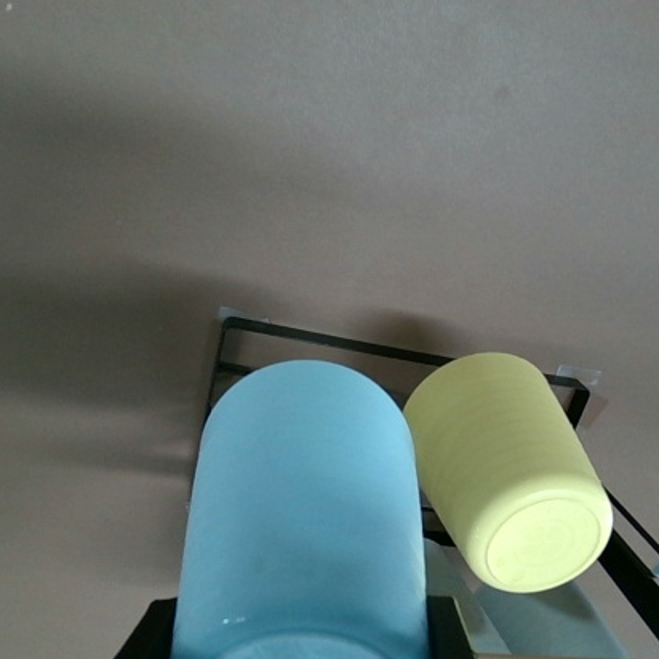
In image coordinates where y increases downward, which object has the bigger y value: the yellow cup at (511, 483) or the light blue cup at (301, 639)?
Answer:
The light blue cup.
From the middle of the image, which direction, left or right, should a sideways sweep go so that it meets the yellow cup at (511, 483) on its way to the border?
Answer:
Right.
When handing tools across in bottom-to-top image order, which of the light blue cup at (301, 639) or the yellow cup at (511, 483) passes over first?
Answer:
The light blue cup.
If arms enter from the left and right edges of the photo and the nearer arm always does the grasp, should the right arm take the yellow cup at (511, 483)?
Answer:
Yes.
